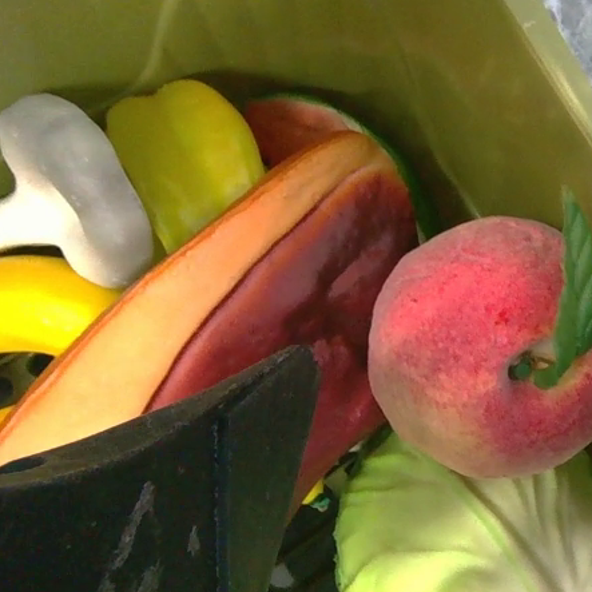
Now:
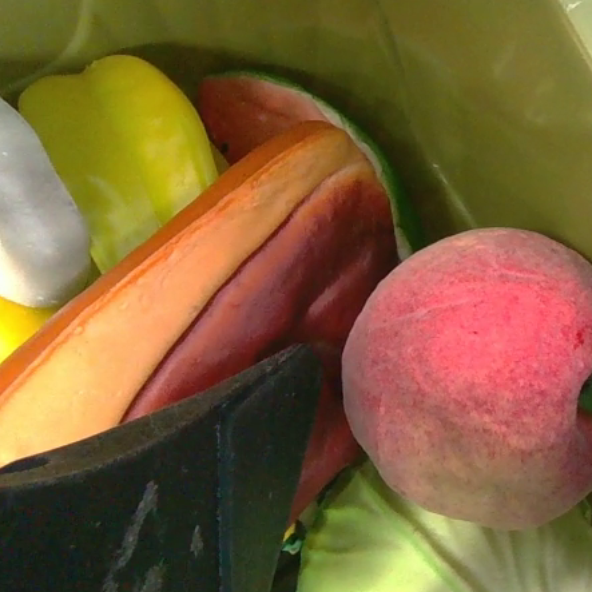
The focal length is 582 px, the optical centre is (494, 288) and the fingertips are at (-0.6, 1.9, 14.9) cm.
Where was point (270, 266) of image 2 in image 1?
[298, 247]
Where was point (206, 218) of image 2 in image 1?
[242, 206]
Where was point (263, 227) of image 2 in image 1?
[292, 214]
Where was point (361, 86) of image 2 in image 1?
[384, 103]
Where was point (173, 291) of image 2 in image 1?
[213, 268]
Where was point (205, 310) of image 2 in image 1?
[243, 283]
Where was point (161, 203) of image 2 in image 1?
[217, 200]
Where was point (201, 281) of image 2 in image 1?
[238, 258]
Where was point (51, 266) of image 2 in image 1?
[122, 252]
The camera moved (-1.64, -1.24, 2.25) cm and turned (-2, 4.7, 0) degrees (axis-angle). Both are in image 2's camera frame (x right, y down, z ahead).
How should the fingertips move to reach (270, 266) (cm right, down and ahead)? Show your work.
In image 1: (298, 247)
Lens distortion: small
With the camera's turn undone = (298, 247) rotated by (2, -4.7, 0) degrees = (242, 225)
Shift in y = 225 - 266 = -41 px
Pixels from centre = 225 - 288 = -63 px
Depth = (focal length × move down - pixels from centre × move ahead) / shift = (582 × (-1.24) - (-63) × 2.25) / (-41) = (-721.68 - (-141.75)) / (-41) = -579.93 / (-41) = 14.1 cm
Right of the camera = (x - centre x) × depth / focal length = (270 - 494) × 14.1 / 582 = -5.4 cm
Down from the camera = (y - centre y) × depth / focal length = (266 - 288) × 14.1 / 582 = -0.5 cm
From the fingertips = (right, down, depth) - fingertips = (-5.4, -0.5, 14.1) - (-0.6, 1.9, 14.9) = (-4.8, -2.4, -0.8) cm
Between the fingers? no
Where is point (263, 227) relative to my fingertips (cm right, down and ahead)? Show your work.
In image 1: (292, 214)
Lens distortion: small
With the camera's turn undone = (292, 214) rotated by (2, -4.7, 0) degrees = (236, 190)
Shift in y = 190 - 227 = -37 px
Pixels from centre = 190 - 288 = -98 px
Depth = (focal length × move down - pixels from centre × move ahead) / shift = (582 × (-1.24) - (-98) × 2.25) / (-37) = (-721.68 - (-220.5)) / (-37) = -501.18 / (-37) = 13.5 cm
Right of the camera = (x - centre x) × depth / focal length = (263 - 494) × 13.5 / 582 = -5.4 cm
Down from the camera = (y - centre y) × depth / focal length = (227 - 288) × 13.5 / 582 = -1.4 cm
From the fingertips = (right, down, depth) - fingertips = (-5.4, -1.4, 13.5) - (-0.6, 1.9, 14.9) = (-4.8, -3.3, -1.4) cm
Between the fingers? no
